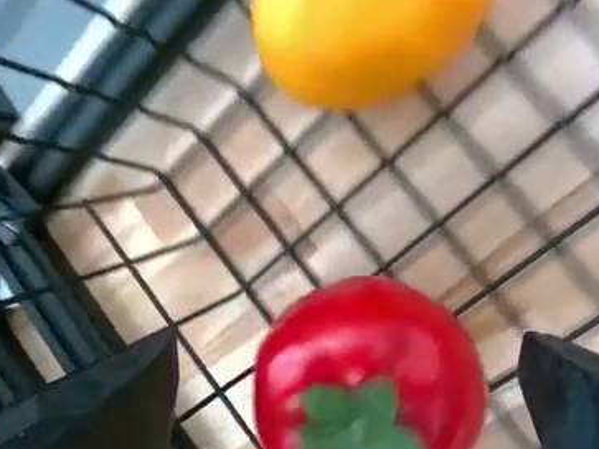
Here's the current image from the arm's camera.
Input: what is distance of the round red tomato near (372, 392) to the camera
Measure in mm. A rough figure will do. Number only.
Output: 139
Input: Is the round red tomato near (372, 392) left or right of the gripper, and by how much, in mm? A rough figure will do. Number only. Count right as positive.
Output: 8
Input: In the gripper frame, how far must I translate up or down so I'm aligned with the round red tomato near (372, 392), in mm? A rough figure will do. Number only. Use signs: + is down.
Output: 24
